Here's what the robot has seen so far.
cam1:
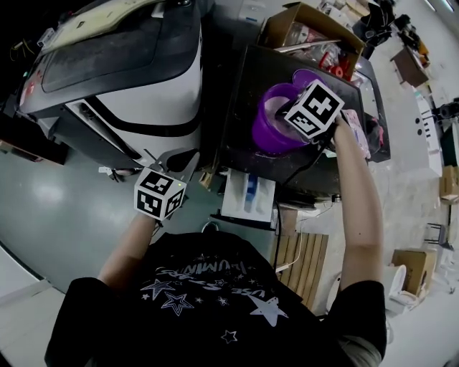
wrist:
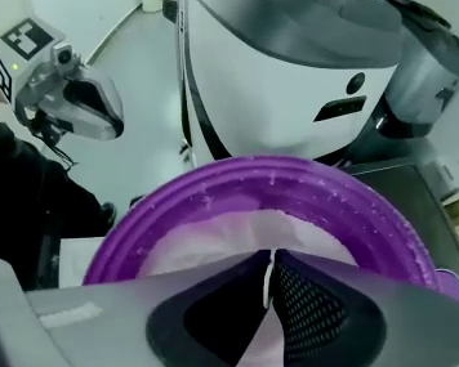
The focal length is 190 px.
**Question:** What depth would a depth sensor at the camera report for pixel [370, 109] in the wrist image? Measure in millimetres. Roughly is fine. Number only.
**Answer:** 430

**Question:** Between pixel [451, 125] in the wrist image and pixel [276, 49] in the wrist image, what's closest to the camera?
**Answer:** pixel [276, 49] in the wrist image

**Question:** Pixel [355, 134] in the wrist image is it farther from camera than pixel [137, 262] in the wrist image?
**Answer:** yes

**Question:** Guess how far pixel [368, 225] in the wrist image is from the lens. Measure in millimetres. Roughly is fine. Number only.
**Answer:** 99

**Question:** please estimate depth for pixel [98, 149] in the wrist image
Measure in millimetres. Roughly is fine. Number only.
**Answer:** 1410

